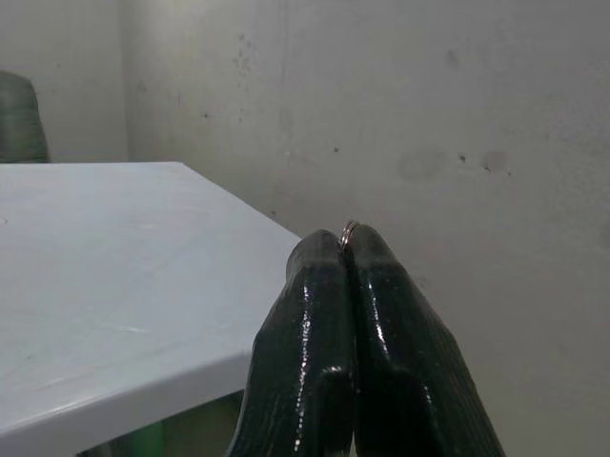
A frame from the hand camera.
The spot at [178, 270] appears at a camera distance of 46.8cm.
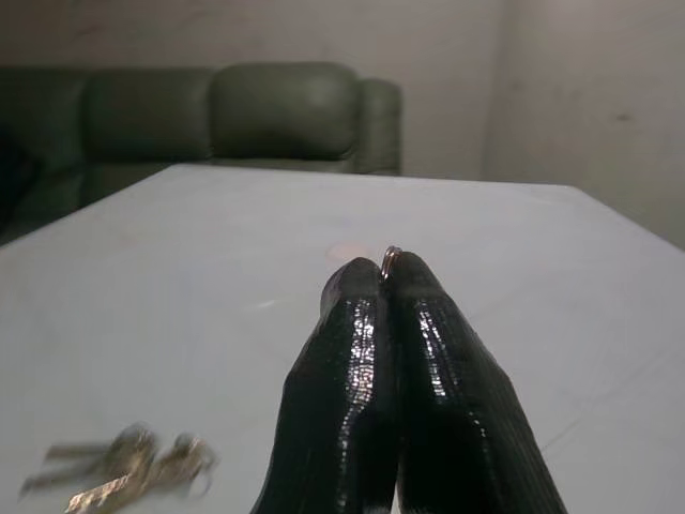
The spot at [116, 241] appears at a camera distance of 49.5cm.
